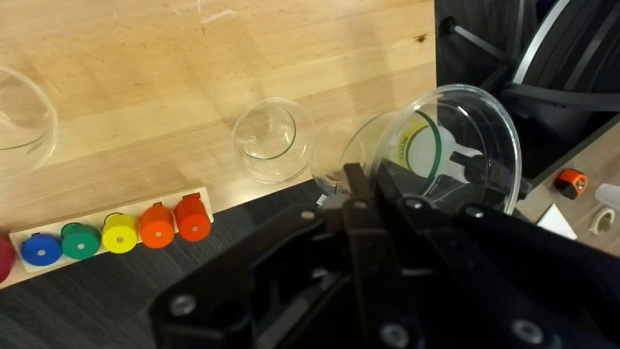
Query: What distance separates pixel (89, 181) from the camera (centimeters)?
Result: 40.8 centimeters
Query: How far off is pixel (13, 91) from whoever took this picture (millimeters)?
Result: 361 millimeters
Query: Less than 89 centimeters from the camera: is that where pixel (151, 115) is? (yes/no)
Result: Yes
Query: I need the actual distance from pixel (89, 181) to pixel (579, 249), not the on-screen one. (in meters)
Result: 0.450 meters
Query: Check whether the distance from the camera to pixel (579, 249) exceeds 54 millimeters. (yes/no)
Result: Yes
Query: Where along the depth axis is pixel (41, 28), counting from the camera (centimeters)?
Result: 35.5 centimeters
